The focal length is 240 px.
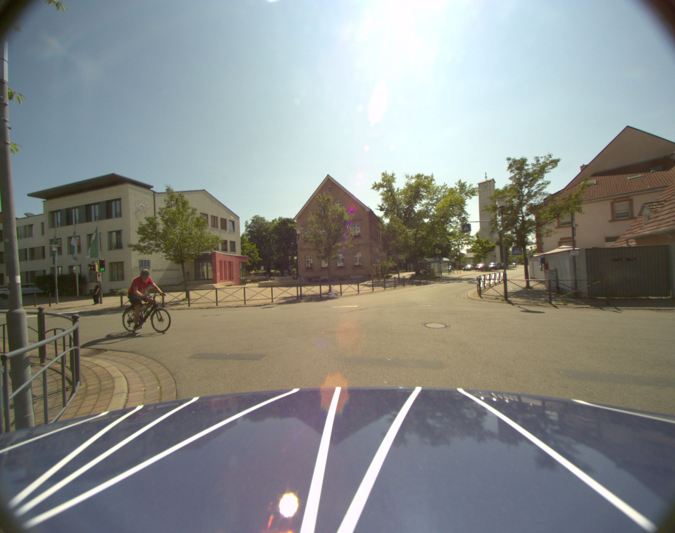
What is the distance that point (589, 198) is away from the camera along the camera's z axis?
2229cm

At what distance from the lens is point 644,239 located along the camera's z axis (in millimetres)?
12584

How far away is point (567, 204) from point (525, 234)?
89.0 inches

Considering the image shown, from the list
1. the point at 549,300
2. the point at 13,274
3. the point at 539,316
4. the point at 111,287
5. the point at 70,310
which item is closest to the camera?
the point at 539,316

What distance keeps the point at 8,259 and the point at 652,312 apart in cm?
6579

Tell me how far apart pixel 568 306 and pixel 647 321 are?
2.57 m

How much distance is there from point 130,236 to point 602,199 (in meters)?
45.2

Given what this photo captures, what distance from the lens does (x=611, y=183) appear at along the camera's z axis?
77.1 feet

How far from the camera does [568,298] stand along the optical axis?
10.2m

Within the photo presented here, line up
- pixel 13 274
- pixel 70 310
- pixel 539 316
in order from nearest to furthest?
pixel 539 316, pixel 70 310, pixel 13 274

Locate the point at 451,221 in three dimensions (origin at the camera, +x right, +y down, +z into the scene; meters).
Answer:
(16.31, -6.94, 34.45)

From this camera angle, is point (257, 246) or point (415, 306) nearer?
point (415, 306)

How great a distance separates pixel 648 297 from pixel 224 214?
40.7 meters

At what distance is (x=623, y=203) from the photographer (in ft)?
69.0

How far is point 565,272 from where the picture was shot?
1052cm

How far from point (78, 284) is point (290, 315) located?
29.4 meters

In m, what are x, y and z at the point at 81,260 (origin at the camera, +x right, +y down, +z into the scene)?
(-28.37, -0.98, 26.13)

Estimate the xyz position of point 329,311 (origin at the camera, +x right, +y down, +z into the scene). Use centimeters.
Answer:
(-41, 179, 1011)

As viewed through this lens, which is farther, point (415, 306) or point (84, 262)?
point (84, 262)

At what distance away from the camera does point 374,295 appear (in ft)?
55.9

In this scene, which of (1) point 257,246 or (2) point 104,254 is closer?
(2) point 104,254

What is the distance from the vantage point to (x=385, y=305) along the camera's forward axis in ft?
35.6

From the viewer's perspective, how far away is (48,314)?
13.0m
